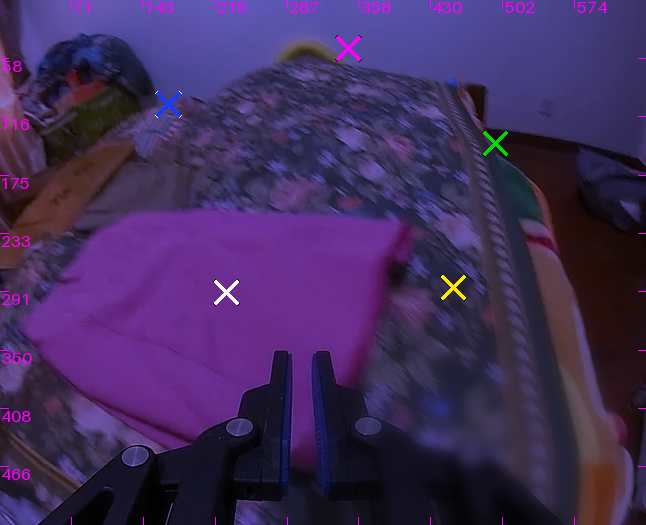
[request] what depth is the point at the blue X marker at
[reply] 1.61m
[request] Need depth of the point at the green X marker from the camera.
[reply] 1.55m
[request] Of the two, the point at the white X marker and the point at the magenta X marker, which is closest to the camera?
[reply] The point at the white X marker
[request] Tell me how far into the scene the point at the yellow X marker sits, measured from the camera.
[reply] 0.30m
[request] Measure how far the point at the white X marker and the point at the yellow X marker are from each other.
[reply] 0.20m
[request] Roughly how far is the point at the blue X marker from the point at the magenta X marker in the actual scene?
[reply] 1.04m
